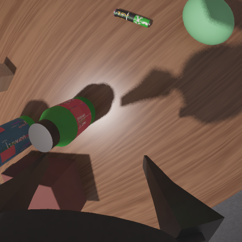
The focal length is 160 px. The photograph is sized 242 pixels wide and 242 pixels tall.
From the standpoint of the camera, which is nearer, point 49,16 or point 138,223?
point 138,223

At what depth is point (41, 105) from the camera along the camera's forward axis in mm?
233

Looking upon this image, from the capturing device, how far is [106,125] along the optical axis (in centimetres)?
22.1

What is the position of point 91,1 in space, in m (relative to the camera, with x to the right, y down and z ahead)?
(-0.035, -0.157, 0.169)

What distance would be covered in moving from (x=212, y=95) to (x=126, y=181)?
0.584 ft

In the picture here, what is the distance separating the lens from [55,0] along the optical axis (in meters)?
0.174

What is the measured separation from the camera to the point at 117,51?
0.186 metres

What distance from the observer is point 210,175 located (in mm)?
211

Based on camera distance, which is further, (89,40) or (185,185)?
(185,185)

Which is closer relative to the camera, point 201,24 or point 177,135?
point 201,24

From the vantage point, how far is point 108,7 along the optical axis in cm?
16.9

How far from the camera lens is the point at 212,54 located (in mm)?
162

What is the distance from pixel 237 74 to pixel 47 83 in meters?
0.264

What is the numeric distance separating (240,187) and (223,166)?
0.066 meters

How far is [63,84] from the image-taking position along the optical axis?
0.215 m

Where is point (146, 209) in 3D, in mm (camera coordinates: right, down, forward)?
(47, 157, 257)

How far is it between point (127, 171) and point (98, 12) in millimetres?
229
